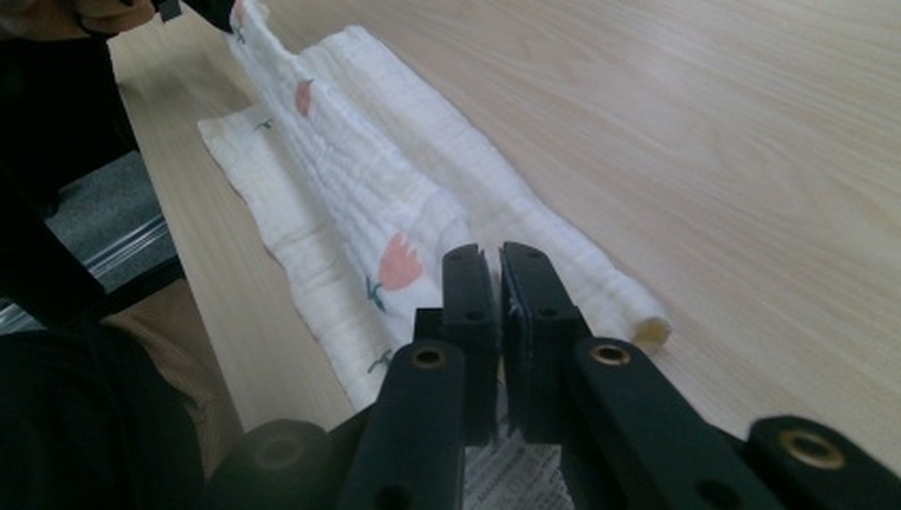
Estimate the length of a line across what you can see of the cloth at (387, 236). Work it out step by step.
Actual size ~ 12.7 cm
Opposite edges: (308, 320), (483, 137)
Apparent size = sqrt((483 - 308)**2 + (320 - 137)**2) = 253 px
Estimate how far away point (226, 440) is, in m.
0.264
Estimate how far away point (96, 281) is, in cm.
49.9
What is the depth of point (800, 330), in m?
0.164
